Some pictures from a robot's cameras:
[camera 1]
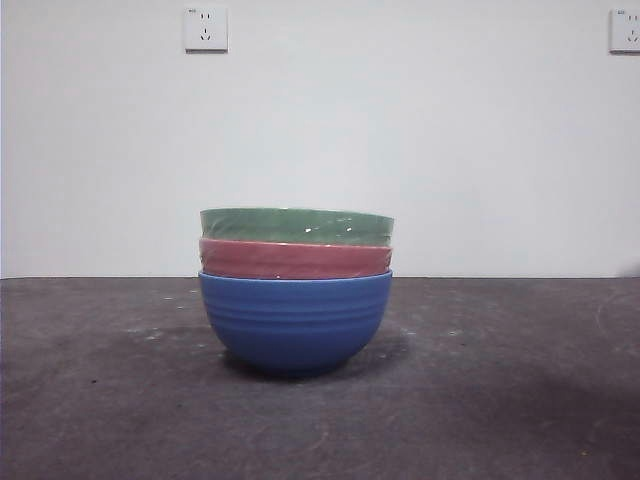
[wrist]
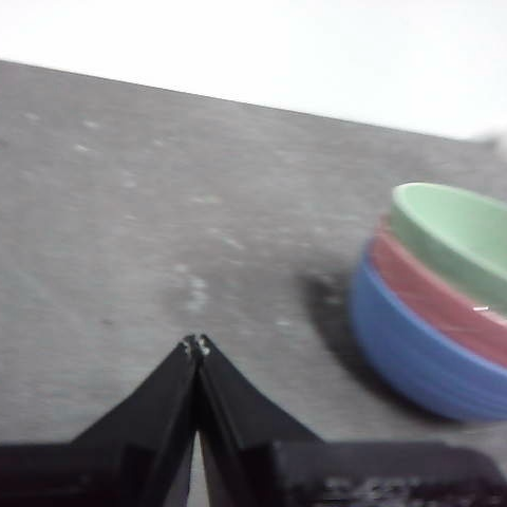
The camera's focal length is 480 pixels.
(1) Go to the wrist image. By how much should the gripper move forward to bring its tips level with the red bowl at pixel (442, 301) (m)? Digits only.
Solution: 0.112
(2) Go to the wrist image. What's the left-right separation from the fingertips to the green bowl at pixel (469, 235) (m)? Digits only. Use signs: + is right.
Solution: 0.201
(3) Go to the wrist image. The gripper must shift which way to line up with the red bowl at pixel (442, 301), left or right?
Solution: right
